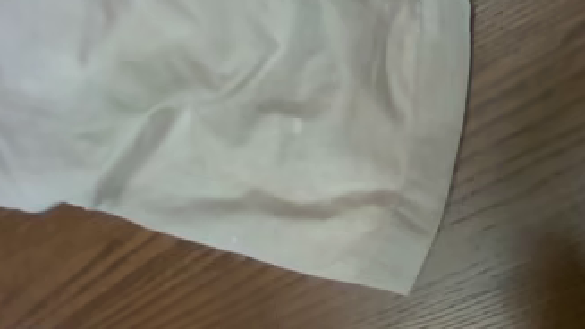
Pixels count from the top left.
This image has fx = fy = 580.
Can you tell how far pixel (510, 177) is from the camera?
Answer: 303mm
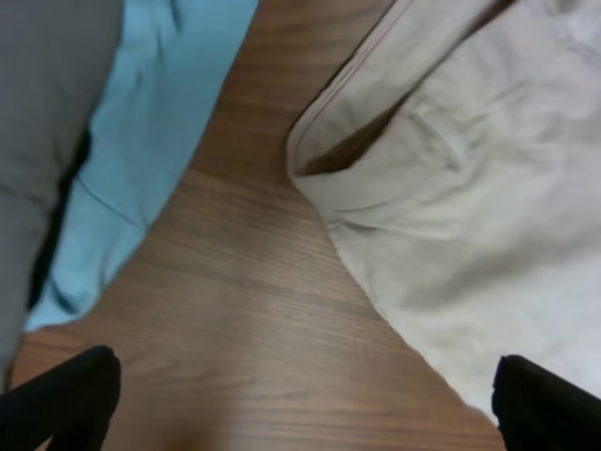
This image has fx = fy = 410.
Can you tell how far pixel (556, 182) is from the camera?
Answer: 261mm
